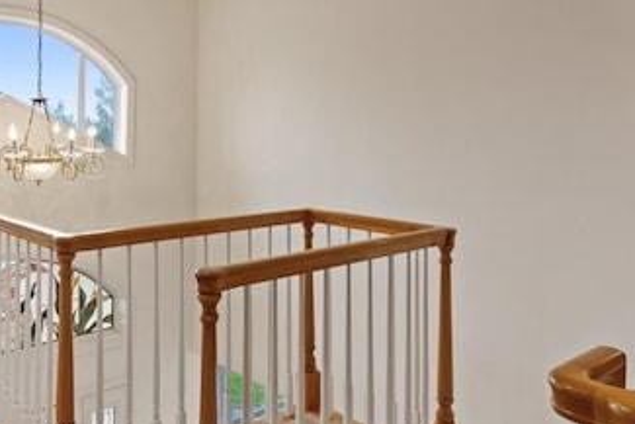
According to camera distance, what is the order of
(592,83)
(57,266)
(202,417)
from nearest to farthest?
(202,417) < (57,266) < (592,83)

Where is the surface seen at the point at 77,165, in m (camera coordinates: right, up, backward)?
(-1.72, 0.34, -4.61)

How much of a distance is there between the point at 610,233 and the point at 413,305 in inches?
54.9

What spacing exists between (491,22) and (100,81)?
3.33 meters

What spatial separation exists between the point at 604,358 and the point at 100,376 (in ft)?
6.47

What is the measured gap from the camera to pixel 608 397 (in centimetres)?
113

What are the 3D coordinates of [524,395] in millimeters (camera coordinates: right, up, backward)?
(1139, -1003, -3962)

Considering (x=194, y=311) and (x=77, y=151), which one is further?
(x=194, y=311)

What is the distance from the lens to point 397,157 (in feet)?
14.8

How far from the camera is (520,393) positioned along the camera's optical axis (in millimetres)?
3982

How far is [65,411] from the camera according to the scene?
2.52m

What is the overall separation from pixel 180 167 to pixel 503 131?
10.4 feet

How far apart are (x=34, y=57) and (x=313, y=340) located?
3.25m

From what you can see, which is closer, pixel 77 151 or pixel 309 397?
pixel 309 397

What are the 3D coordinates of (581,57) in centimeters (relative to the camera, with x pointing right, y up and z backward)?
(138, 82, -355)

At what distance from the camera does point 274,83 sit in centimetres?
536

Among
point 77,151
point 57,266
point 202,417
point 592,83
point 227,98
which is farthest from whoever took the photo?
point 227,98

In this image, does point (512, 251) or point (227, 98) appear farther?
point (227, 98)

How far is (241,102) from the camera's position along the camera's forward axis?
18.7 ft

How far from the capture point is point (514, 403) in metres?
4.01

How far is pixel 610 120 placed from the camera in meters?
3.47

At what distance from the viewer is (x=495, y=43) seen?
3.90 m

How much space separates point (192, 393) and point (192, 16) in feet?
11.4
